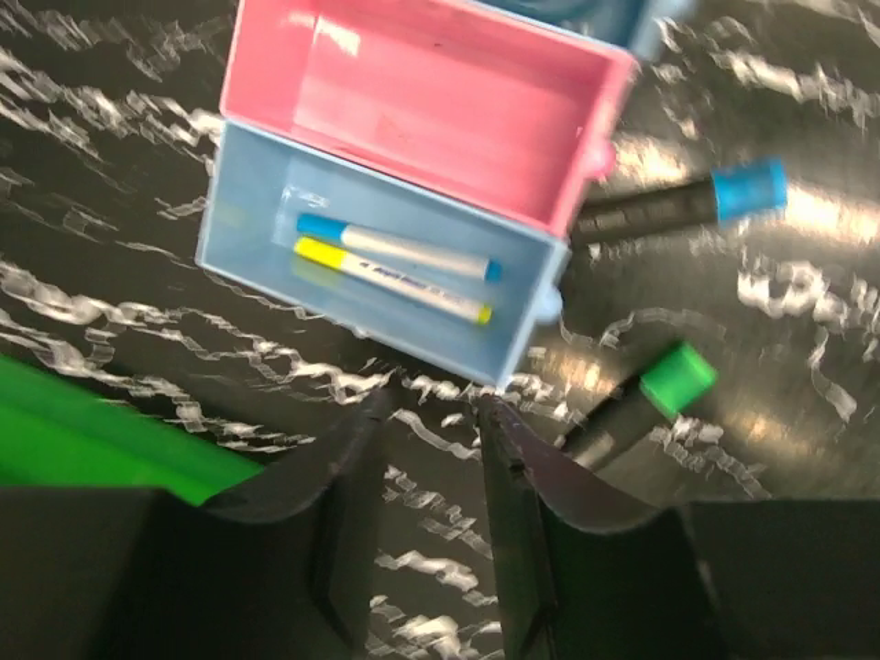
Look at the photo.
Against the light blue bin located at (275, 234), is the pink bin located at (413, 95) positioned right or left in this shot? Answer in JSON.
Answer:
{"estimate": "right"}
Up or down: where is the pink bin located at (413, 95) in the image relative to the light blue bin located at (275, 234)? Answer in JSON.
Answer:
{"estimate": "up"}
